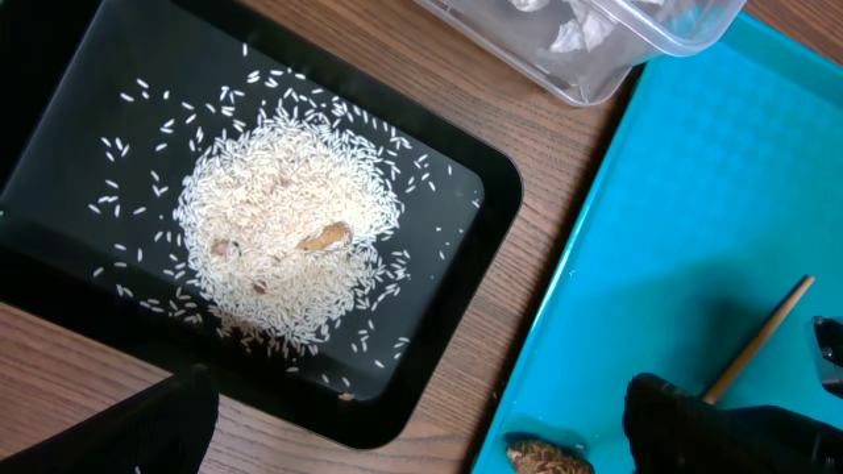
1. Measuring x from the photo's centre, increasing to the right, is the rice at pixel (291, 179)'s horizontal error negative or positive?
negative
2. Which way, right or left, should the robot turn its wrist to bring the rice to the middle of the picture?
left
